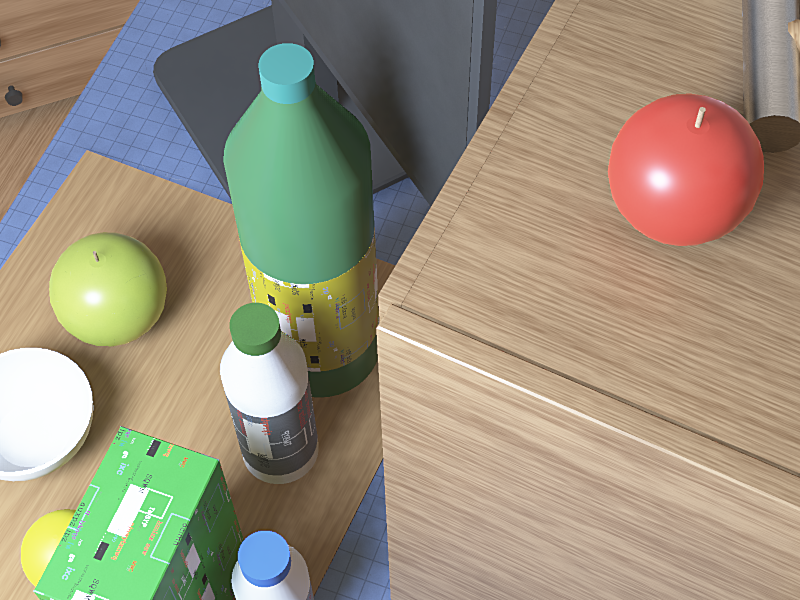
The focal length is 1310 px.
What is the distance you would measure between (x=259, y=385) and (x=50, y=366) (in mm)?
213

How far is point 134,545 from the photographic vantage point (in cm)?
72.6

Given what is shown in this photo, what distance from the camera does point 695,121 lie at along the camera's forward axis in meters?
0.54

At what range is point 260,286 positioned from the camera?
0.85 metres

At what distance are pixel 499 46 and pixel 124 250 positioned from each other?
39.3cm

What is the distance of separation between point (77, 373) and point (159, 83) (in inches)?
11.65

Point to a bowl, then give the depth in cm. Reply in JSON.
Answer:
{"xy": [41, 412], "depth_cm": 95.0}

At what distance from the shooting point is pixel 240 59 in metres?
1.12

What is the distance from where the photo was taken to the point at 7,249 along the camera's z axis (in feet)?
3.39

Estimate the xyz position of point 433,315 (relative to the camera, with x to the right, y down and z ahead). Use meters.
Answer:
(0.014, 0.007, 0.565)

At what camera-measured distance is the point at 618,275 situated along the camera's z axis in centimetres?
57.4

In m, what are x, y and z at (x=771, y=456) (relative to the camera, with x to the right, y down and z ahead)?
(0.149, 0.063, 0.528)

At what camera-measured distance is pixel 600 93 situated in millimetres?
628

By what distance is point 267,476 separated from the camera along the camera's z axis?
0.91 metres

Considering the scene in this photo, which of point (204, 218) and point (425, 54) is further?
point (204, 218)

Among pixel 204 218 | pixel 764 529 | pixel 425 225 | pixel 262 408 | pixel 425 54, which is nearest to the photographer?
pixel 764 529

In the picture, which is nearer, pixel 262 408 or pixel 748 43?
pixel 748 43
